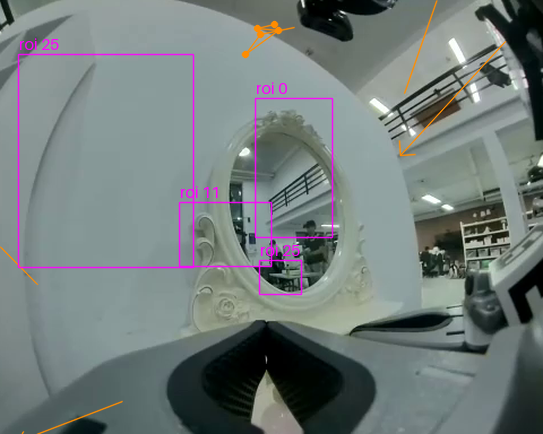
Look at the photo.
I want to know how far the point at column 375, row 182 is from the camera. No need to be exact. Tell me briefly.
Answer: Roughly 34 inches.
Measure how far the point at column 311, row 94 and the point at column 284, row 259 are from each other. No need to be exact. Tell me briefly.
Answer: Looks like 34 inches.
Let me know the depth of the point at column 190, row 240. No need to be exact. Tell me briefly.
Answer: 16 inches from the camera.
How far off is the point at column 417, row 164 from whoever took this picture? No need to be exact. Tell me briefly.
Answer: I'd say 113 inches.
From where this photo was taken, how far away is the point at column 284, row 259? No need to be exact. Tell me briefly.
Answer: It's about 20 inches away.
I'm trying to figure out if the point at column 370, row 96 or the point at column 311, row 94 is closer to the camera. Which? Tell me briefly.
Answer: That would be the point at column 311, row 94.
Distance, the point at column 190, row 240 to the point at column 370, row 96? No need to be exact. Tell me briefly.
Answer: That's roughly 212 inches.
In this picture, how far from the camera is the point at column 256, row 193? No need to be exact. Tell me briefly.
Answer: 21 inches from the camera.
